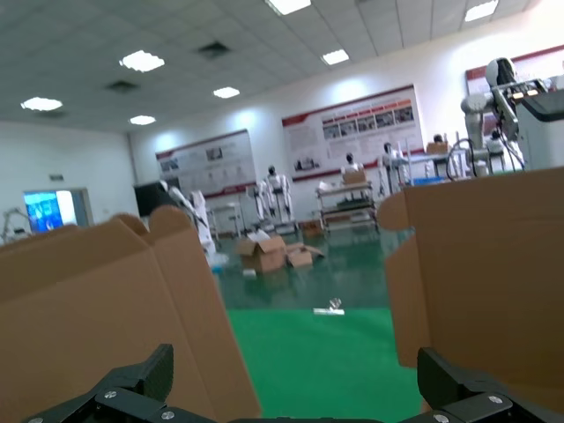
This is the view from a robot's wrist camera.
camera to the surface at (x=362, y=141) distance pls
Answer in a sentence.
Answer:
The distance from the camera to the surface at (x=362, y=141) is 4.90 m.
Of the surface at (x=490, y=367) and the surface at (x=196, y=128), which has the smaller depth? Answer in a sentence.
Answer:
The nearer to the camera, of the surface at (x=490, y=367) and the surface at (x=196, y=128), is the surface at (x=490, y=367).
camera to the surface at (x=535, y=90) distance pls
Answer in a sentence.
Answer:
The surface at (x=535, y=90) appears at a camera distance of 1.49 m.
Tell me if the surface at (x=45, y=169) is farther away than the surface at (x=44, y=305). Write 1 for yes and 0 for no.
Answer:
1
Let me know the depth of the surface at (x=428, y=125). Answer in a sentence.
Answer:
From where the picture was taken, the surface at (x=428, y=125) is about 4.63 m away.
